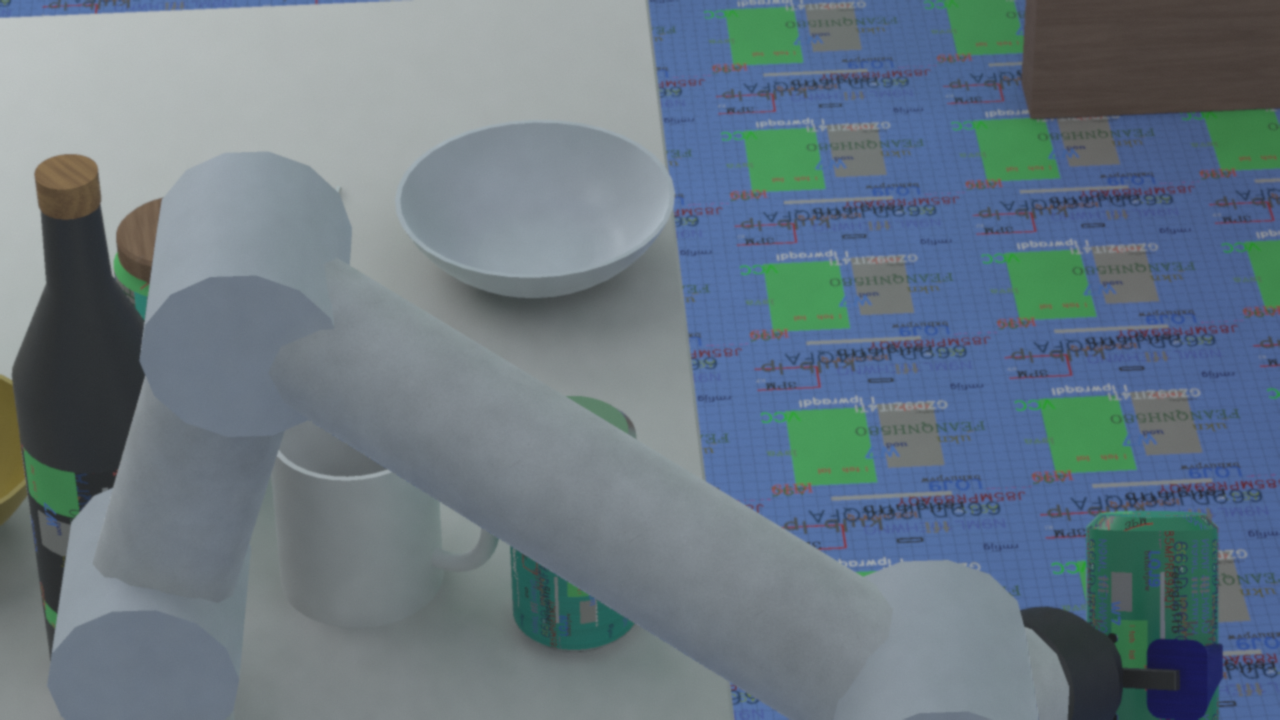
Question: Tell me the distance from the camera to the bowl seen at (535, 206). Use m.
Answer: 2.35

Question: Depth estimate for the point at (140, 299), please. Use m.
Answer: 2.07

Question: How much distance separates the camera from the point at (678, 184)? Use m.
Answer: 3.90

Question: I want to know how far the point at (570, 8) is from the camera. Use m.
Answer: 2.54

Question: Depth reading at the point at (441, 168)? Use m.
Answer: 2.33

Question: Which is the closer of the two, the point at (1019, 267) or the point at (33, 257)?
Answer: point at (33, 257)

Question: camera to the point at (429, 198) distance pls
Use m.
Answer: 2.32

